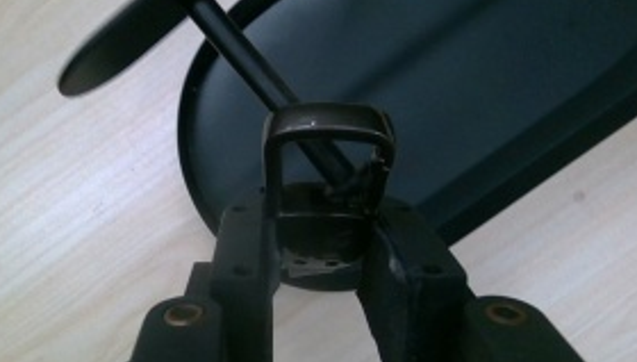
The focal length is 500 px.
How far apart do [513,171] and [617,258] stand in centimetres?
8.1

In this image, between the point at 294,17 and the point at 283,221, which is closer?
the point at 283,221

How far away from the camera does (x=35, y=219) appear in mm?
248

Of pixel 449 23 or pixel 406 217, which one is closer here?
pixel 406 217

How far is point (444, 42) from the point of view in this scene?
26.4 centimetres

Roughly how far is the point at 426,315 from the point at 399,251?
13mm

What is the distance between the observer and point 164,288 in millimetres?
259

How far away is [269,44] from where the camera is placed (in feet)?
0.83

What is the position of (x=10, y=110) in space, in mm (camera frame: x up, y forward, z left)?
(37, 242, 160)

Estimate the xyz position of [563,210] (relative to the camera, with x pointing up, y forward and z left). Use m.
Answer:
(-0.017, 0.282, -0.132)

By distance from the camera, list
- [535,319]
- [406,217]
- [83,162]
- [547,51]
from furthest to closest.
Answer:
[547,51] → [83,162] → [406,217] → [535,319]

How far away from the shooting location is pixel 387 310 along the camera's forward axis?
8.9 centimetres

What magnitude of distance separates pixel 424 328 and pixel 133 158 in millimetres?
209

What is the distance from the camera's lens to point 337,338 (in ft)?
0.90

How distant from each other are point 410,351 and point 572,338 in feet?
0.83

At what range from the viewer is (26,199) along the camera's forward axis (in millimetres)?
247

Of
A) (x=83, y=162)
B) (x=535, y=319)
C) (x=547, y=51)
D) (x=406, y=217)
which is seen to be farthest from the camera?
(x=547, y=51)

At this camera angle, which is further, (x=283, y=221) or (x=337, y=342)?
(x=337, y=342)

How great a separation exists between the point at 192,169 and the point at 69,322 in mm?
109

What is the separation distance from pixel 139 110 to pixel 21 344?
0.476 feet

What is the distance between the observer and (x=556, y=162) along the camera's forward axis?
26.8 centimetres

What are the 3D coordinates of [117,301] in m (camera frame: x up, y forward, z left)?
(-0.066, 0.256, 0.110)

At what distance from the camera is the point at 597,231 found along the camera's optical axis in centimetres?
28.5
